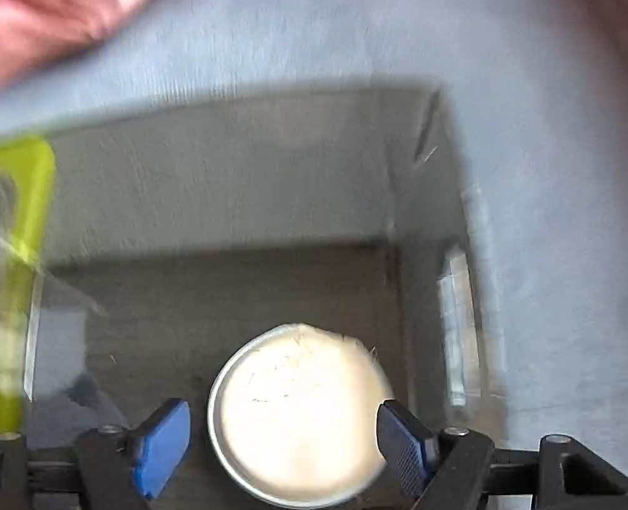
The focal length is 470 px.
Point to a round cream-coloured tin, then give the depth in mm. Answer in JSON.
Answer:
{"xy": [299, 416], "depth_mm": 237}

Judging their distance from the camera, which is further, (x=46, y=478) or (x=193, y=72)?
(x=193, y=72)

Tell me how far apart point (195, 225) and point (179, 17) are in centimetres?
25.5

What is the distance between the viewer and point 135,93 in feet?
1.248

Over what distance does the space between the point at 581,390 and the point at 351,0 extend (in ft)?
1.252

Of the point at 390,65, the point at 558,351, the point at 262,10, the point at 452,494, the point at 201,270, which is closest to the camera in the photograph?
the point at 452,494

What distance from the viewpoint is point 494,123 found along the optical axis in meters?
0.327

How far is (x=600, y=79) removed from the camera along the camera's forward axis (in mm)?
344

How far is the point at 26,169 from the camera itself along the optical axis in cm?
34.2

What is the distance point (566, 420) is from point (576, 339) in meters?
0.050

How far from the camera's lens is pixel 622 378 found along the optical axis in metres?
0.243

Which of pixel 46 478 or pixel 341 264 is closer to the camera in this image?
pixel 46 478

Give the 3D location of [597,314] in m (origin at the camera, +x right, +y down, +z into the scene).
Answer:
(0.184, 0.033, 0.261)

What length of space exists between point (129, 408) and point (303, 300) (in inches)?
5.21

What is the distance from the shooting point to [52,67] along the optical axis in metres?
0.413

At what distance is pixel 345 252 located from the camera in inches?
11.90

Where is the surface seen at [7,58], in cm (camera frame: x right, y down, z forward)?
(-31.2, -21.6, 38.1)

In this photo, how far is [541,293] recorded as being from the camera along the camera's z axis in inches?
10.64

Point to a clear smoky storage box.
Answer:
(255, 171)
